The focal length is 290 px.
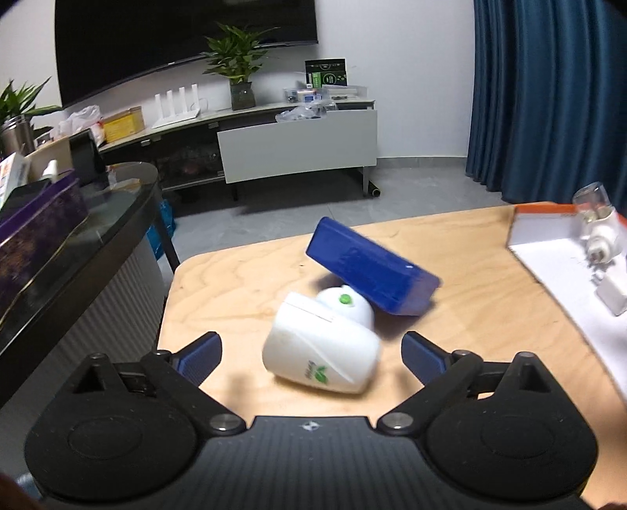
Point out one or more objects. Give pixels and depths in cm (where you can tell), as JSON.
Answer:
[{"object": "plug", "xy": [595, 232]}, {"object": "tray", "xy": [549, 209], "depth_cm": 25.1}, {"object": "wooden table", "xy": [470, 283], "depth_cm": 23.5}, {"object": "blue box", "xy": [370, 270], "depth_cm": 17.8}]

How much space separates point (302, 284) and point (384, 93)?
1.54m

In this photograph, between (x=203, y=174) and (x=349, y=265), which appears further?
(x=203, y=174)

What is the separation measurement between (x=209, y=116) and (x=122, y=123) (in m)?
0.46

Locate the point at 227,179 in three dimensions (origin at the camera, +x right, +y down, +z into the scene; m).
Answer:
(-0.329, -0.340, 1.058)

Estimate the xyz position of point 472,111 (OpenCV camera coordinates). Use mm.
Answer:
(1001, -983, 1447)

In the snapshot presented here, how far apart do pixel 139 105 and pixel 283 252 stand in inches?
58.27

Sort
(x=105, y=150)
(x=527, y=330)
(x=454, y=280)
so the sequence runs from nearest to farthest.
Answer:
(x=527, y=330)
(x=454, y=280)
(x=105, y=150)

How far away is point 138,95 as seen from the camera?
111.9cm

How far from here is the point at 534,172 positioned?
109.9 centimetres

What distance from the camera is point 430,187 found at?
1.42 m

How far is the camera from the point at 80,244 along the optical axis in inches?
8.75

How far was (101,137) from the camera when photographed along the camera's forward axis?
3.273 feet

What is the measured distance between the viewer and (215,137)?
108.1 cm

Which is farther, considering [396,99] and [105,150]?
[396,99]

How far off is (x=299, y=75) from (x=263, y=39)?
27.8 cm

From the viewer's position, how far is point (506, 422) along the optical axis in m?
0.05

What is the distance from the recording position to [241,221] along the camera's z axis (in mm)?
1197
